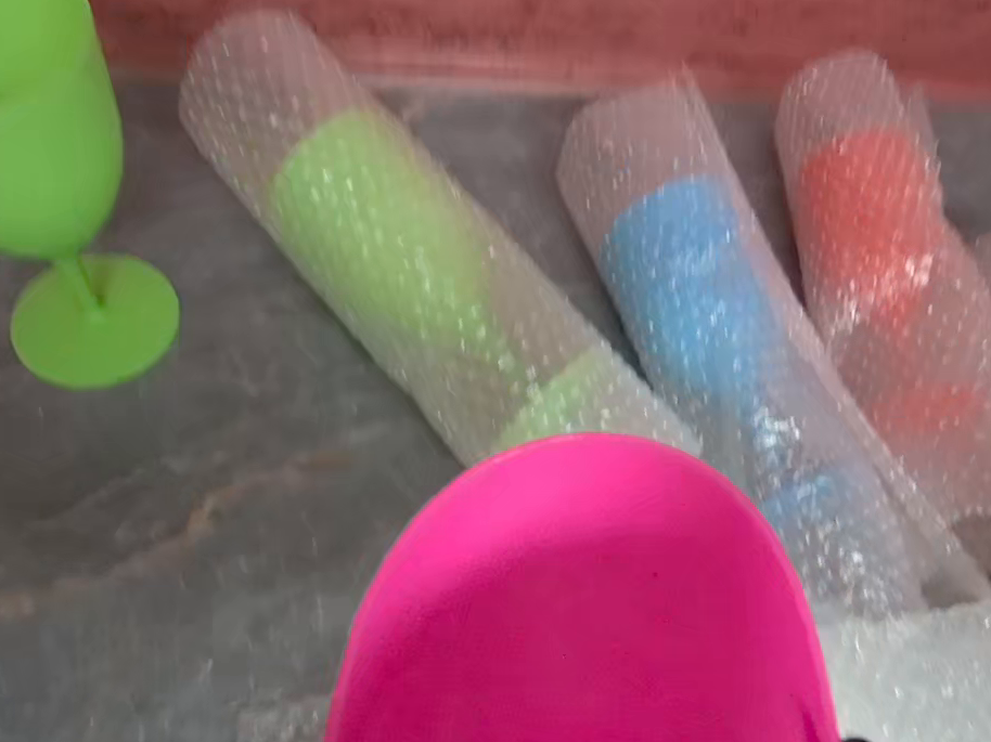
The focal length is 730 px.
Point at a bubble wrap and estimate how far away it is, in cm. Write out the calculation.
Location: (410, 261)
Opposite edges: (353, 333), (484, 212)
Apparent size = sqrt((484 - 353)**2 + (333 - 212)**2) = 178 px
Actual size ~ 8.4 cm
Distance from the camera = focal length * actual size / apparent size = 730 * 8.4 / 178 = 34.4 cm
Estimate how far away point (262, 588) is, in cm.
33.3
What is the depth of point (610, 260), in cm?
41.2
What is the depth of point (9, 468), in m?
0.332
